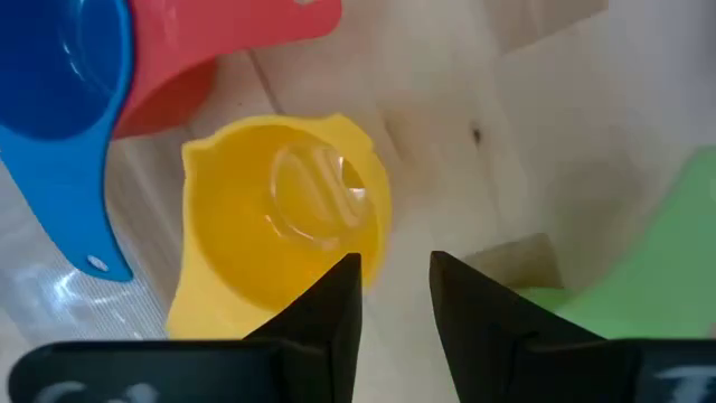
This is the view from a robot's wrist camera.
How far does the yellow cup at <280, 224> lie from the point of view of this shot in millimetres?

around 171 millimeters

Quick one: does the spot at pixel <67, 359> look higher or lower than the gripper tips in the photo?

lower

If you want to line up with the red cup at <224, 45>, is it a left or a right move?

left

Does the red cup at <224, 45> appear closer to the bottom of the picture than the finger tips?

no

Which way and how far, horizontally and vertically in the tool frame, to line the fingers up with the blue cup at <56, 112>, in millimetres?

133 millimeters to the left, then 41 millimeters up

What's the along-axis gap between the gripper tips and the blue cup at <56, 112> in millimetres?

around 51 millimeters

